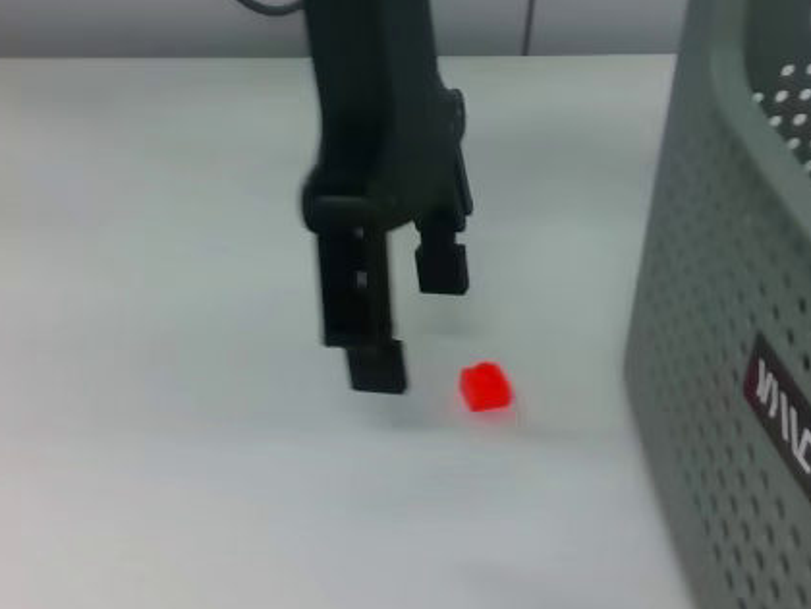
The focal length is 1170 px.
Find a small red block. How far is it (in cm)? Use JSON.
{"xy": [483, 383], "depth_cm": 44.8}
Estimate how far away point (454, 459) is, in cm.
42.2
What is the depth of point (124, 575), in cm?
37.6
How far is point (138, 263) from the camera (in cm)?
51.2
